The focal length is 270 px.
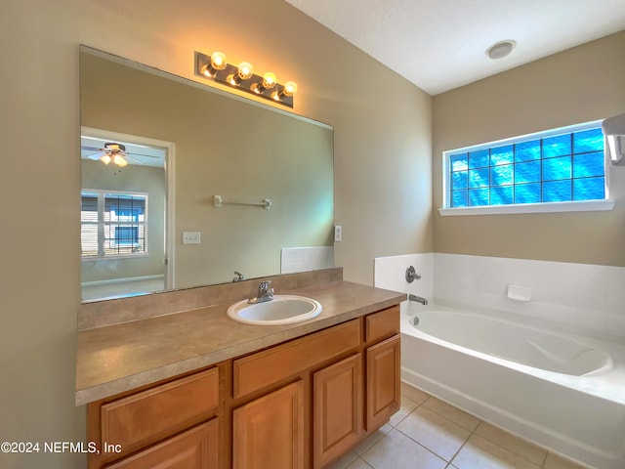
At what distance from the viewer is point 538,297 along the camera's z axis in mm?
2281

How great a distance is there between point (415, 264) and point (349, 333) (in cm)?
164

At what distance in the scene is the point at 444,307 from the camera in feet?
9.25

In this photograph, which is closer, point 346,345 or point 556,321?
point 346,345

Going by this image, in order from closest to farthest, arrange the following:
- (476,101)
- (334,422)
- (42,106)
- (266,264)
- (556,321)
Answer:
(42,106) → (334,422) → (266,264) → (556,321) → (476,101)

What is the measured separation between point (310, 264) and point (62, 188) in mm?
1302

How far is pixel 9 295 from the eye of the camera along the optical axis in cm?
94

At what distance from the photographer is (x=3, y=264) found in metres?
0.93

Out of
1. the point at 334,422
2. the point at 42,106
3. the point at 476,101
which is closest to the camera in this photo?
the point at 42,106

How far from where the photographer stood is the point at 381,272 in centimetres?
234

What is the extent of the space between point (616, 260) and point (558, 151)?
3.09 ft

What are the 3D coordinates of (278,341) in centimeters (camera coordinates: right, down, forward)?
(-13, 41, 103)

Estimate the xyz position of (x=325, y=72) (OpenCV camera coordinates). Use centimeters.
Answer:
(9, -113, 190)

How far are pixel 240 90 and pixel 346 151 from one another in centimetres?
86

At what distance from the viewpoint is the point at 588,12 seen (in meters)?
1.73

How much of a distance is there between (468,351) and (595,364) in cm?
84

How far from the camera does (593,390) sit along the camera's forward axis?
144 centimetres

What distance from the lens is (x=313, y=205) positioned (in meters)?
1.88

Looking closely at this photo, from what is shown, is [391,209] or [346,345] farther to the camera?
[391,209]

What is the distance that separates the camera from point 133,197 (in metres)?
1.22

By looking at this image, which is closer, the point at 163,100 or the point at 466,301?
the point at 163,100

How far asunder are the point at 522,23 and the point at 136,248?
9.02 ft

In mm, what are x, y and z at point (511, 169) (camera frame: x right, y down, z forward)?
(1842, -602, 2508)
